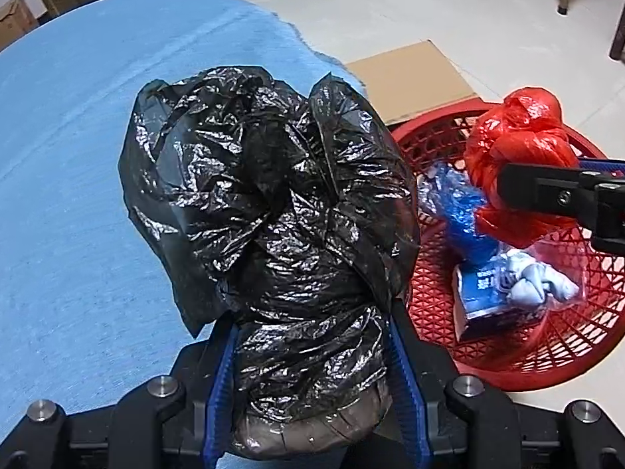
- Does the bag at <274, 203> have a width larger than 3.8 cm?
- Yep
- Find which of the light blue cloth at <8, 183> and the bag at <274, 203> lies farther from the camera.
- The light blue cloth
